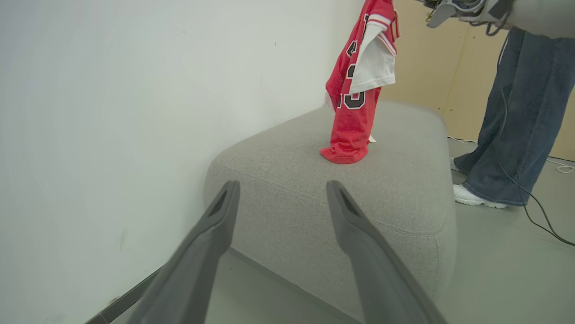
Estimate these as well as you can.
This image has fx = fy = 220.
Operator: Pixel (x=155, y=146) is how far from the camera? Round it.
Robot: Looks like 46 cm.
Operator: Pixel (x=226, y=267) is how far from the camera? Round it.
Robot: Looks like 62 cm.
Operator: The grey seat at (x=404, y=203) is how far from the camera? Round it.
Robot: Looks like 37 cm.
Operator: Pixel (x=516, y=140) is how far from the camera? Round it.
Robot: Looks like 72 cm.
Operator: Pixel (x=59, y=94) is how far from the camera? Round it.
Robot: Looks like 31 cm.
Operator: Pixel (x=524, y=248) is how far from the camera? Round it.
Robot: Looks like 69 cm.
